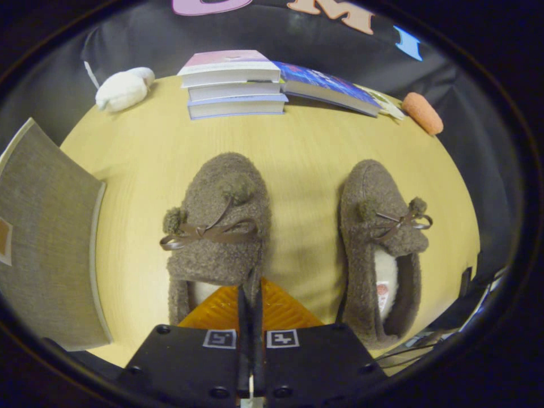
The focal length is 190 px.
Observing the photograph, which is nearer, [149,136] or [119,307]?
[119,307]

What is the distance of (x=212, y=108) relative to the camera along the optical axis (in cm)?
25.0

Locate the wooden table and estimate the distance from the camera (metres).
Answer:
(152, 165), 0.211 metres

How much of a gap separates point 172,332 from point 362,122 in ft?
1.510

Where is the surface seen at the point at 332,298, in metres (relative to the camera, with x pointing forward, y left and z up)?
(0.158, -0.064, -0.107)

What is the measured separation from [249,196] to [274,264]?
80 mm

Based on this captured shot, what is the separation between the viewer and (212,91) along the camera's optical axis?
8.97 inches

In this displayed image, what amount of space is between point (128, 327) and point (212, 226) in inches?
6.71

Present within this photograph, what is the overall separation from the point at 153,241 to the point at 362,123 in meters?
0.436

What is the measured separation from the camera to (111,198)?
178 millimetres

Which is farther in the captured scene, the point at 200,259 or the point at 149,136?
the point at 149,136

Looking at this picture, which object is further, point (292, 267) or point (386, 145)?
point (386, 145)

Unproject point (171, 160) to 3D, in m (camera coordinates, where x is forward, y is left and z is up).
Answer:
(0.219, 0.133, 0.070)

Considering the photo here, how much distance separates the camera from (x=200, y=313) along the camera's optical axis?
0.083 meters

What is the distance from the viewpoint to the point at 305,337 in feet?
0.195

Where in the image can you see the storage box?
(47, 238)

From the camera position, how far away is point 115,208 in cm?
17.2

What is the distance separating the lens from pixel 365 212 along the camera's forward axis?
0.497 ft

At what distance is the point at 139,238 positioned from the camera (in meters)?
0.160
